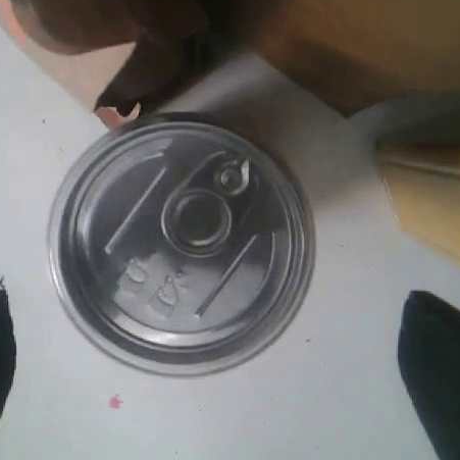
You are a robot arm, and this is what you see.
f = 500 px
Q: How far is the lid at (181, 242) in front of your fingers, counting only the gripper's forward direction? No need to be exact.
A: 3 cm.
